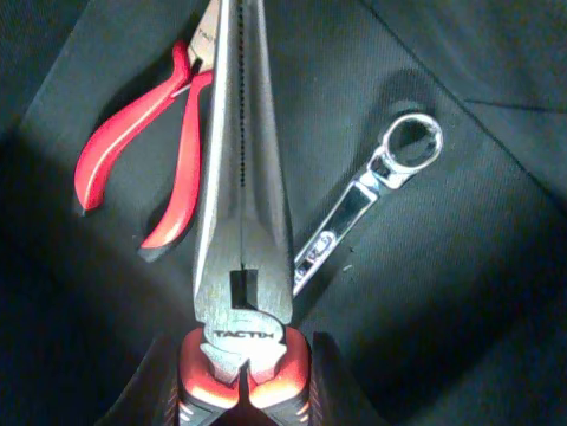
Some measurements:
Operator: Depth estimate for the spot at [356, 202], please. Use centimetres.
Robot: Approximately 14.2 centimetres
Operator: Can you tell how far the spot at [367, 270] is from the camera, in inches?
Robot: Approximately 6.1 inches
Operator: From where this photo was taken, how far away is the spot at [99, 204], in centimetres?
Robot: Approximately 16.1 centimetres
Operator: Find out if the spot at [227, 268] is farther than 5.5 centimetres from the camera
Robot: Yes
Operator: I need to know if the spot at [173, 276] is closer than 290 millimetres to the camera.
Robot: Yes
